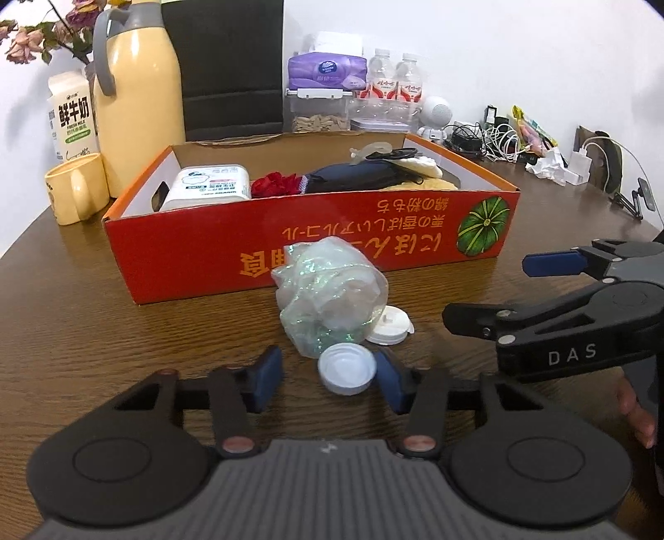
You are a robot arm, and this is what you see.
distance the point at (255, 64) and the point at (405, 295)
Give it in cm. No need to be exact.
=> 46 cm
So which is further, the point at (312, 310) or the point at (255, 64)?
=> The point at (255, 64)
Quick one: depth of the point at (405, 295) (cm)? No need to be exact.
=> 22 cm
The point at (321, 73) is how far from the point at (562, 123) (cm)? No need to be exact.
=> 89 cm
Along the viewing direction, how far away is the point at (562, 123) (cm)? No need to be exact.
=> 74 cm
